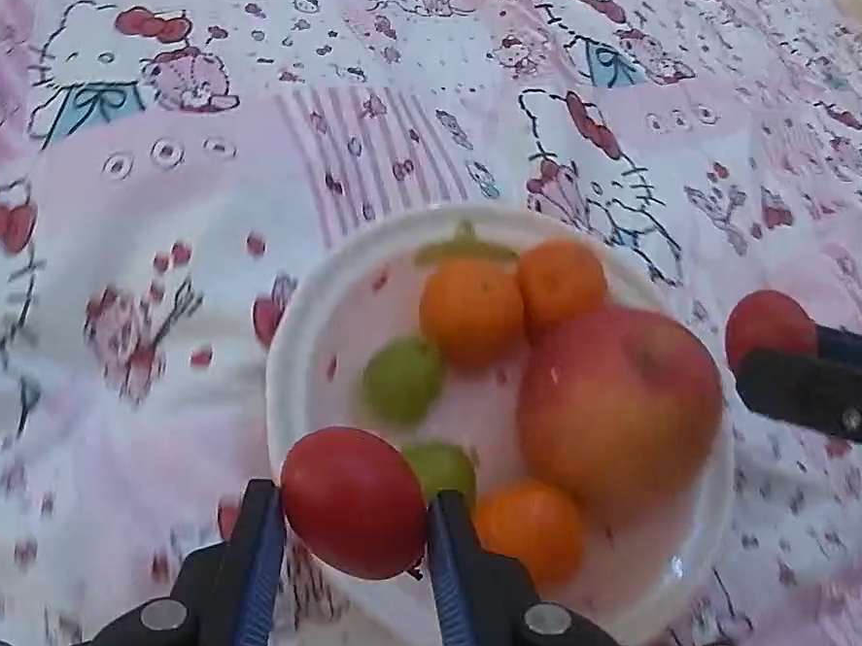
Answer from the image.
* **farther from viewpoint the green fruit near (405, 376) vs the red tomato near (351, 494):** green fruit
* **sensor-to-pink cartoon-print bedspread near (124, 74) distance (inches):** 10
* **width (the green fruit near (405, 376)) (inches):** 1
